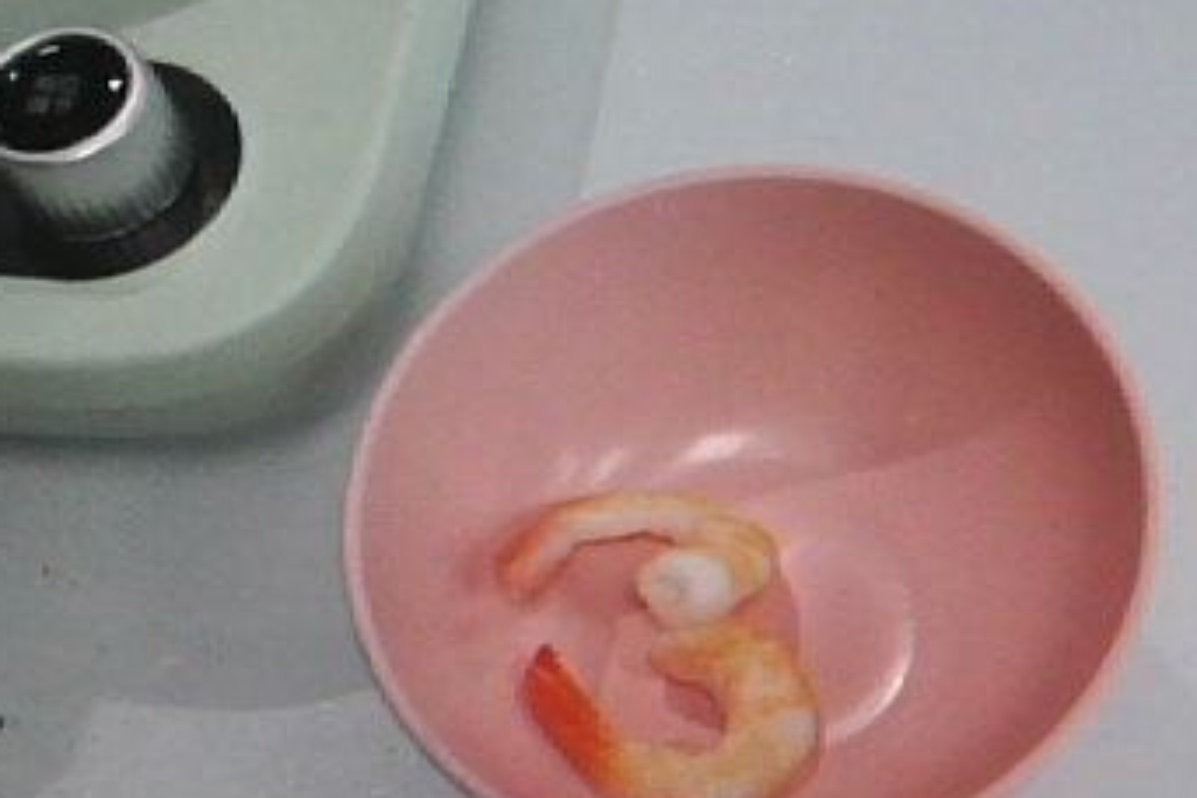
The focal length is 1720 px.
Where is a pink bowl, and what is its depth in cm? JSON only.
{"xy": [824, 351], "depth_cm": 33.6}
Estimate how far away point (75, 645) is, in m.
0.348
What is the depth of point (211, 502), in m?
0.361
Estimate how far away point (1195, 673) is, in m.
0.332
